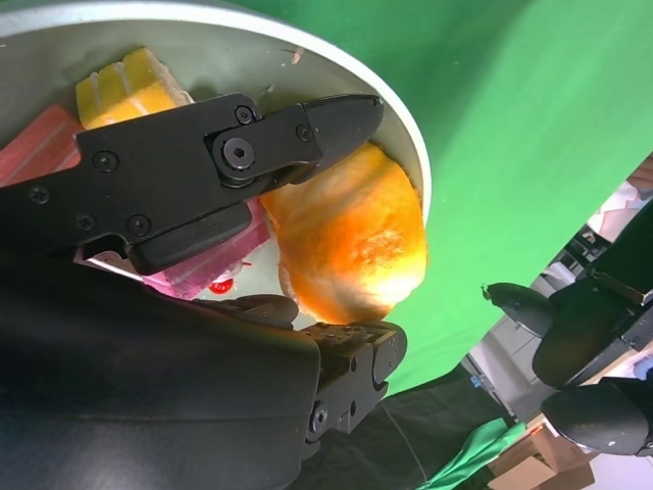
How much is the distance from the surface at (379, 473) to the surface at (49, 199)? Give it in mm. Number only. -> 1003
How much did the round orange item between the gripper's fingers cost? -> The photo can't show what it cost, so I can't tell.
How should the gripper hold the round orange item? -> Close the fingers gently on its opposite sides, so it isn't squashed or dropped.
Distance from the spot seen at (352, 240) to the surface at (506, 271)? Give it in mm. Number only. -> 393
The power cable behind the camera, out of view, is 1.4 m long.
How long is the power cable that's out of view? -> 1.4 m
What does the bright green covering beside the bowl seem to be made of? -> Fabric
